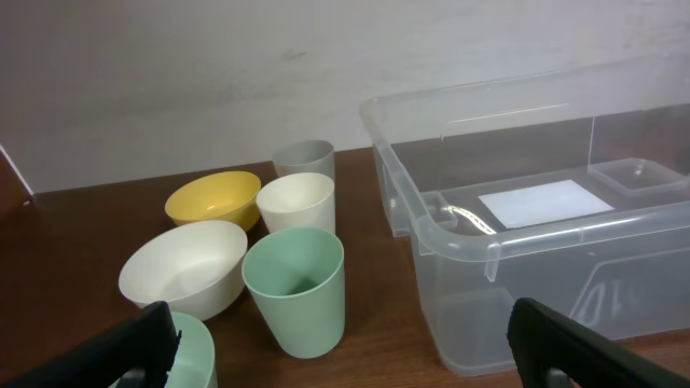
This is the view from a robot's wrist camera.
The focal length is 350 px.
Query: Quick one, camera's view: which side of the green cup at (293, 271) is farther from the gripper, left or right?
Result: left
Query: Should an alarm that triggers when the green cup is left of the gripper in the camera view stay silent?
Result: no
Query: Which side of the container at (550, 152) would you tap to send it away from the middle of the picture, left or right?
Result: left
